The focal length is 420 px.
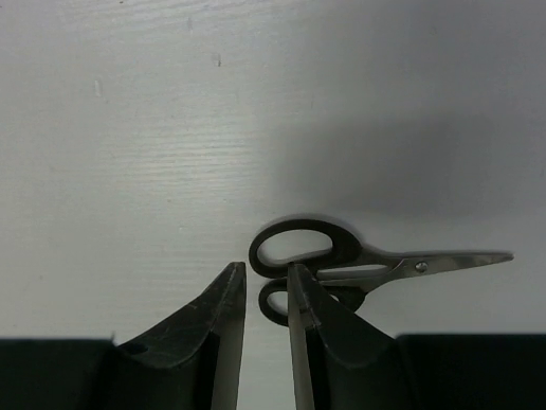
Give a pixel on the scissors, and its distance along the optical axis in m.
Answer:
[396,269], 0.192 m

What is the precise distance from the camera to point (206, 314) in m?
0.099

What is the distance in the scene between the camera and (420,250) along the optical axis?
188 mm

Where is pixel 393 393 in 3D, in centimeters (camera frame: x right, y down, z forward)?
(1.3, 2.1, 4.5)

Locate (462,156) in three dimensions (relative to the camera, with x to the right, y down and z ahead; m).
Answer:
(0.076, -0.019, 0.168)

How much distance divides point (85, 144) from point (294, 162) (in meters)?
0.094

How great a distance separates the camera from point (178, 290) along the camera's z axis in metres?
0.214

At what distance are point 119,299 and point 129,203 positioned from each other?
5.9cm

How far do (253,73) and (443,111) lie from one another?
7.5 cm

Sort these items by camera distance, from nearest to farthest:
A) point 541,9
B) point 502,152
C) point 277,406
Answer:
point 541,9 < point 502,152 < point 277,406

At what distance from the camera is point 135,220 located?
0.199m

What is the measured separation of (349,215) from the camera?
184mm

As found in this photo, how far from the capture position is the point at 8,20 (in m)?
0.166

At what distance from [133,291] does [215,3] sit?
14.5 cm

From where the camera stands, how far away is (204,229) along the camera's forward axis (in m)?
0.196

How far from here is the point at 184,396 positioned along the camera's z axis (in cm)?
6.7

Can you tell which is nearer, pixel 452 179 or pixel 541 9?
pixel 541 9

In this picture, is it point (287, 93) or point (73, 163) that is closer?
point (287, 93)
